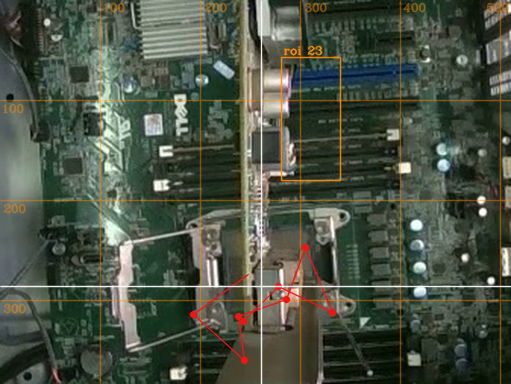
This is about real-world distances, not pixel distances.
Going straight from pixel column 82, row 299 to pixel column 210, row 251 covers 8.9 cm.
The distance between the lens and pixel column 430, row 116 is 36.6 cm.
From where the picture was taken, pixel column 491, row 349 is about 37.4 cm away.
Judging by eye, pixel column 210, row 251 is 38.5 cm from the camera.
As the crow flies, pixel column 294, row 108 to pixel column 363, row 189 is 6.6 cm.
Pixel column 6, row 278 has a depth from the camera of 41.6 cm.
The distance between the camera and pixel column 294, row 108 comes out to 37.1 cm.
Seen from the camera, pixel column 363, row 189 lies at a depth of 37.1 cm.
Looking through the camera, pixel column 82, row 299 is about 40.1 cm away.
